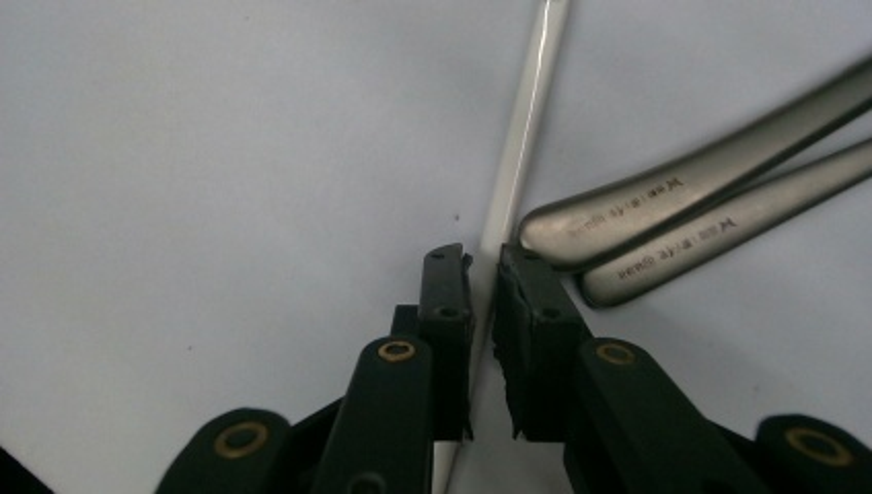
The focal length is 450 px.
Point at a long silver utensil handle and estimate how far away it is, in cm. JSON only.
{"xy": [698, 241], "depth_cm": 10.7}
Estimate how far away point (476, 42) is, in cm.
11.5
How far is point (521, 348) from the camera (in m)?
0.076
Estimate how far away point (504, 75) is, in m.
0.115
